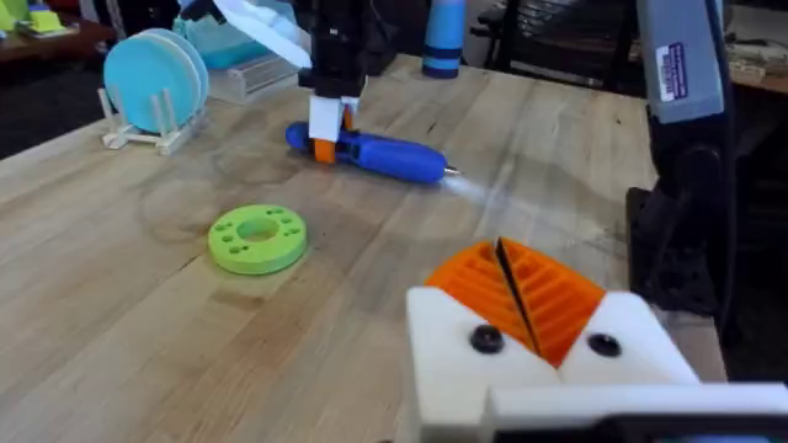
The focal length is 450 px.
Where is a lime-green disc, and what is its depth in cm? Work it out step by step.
Location: (259, 233)
Edge pixels: (208, 239), (305, 239)
Size in pixels = 305 - 208 = 97 px
True size: about 8.8 cm
Distance from the camera = focal length * true size / size in pixels = 450 * 8.8 / 97 = 40.8 cm
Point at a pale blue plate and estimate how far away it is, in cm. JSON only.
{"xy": [143, 71], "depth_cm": 56.4}
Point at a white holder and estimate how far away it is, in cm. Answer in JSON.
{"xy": [174, 135], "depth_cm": 57.7}
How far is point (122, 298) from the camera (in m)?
0.372
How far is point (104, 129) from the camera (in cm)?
61.2
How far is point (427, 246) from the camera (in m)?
0.455
